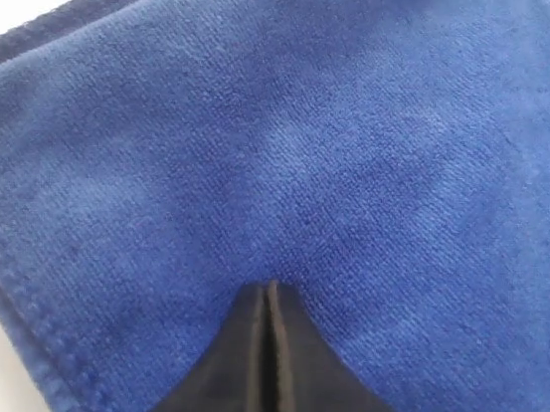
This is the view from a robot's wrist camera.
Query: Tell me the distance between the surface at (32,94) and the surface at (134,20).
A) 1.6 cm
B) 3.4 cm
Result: B
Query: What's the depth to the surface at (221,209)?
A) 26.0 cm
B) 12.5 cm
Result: B
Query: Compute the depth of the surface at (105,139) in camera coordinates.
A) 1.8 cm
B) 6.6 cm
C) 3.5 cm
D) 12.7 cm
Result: D
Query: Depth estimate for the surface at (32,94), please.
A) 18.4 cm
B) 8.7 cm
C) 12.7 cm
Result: C
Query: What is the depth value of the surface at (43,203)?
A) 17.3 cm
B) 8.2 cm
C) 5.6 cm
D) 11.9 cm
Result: D
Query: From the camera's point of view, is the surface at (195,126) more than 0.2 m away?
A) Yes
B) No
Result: B
